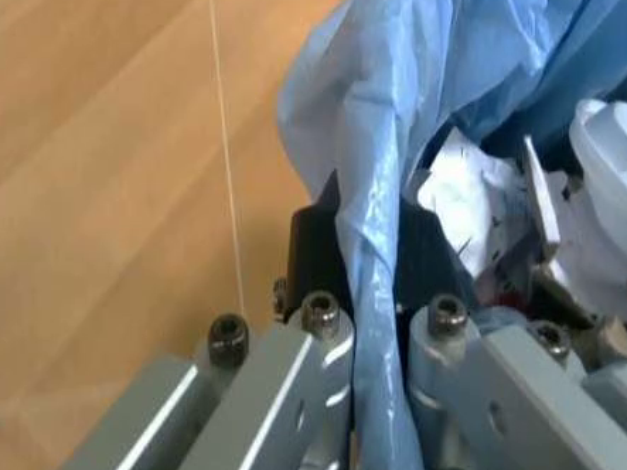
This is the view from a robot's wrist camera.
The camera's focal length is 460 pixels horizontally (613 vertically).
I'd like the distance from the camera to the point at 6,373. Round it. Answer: around 41 cm
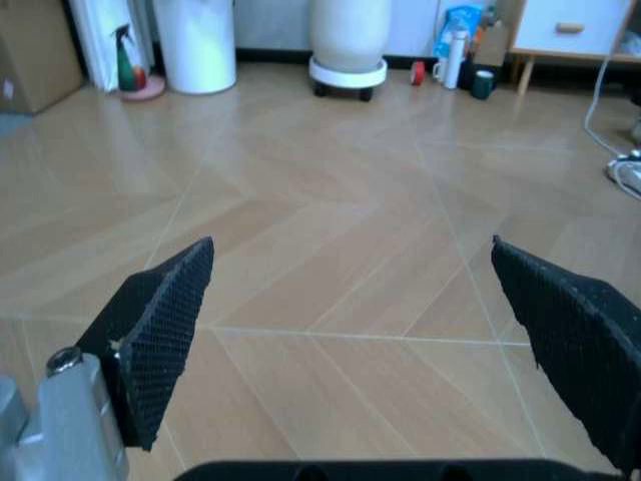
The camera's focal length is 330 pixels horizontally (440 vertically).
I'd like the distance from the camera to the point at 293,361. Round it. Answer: around 63 cm
